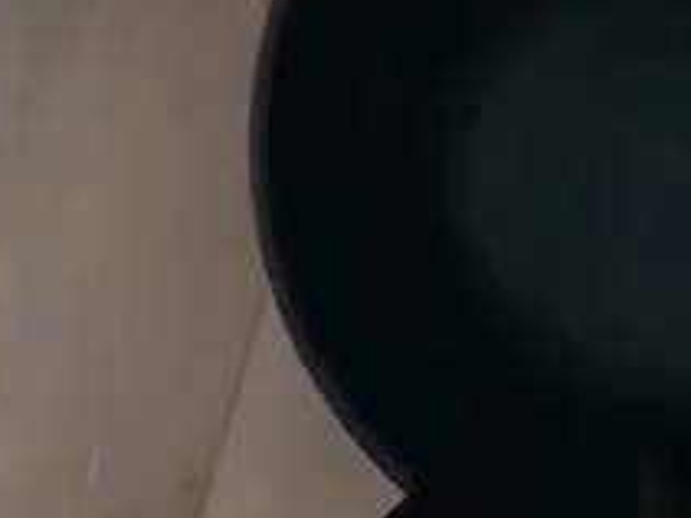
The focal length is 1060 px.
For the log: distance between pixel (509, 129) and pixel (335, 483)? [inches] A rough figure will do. about 4 in
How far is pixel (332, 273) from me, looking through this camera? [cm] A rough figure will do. about 19 cm
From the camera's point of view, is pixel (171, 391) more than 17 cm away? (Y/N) Y
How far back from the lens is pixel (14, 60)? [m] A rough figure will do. about 0.27 m
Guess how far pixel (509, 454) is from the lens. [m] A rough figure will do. about 0.20 m
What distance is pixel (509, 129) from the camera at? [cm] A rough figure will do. about 23 cm
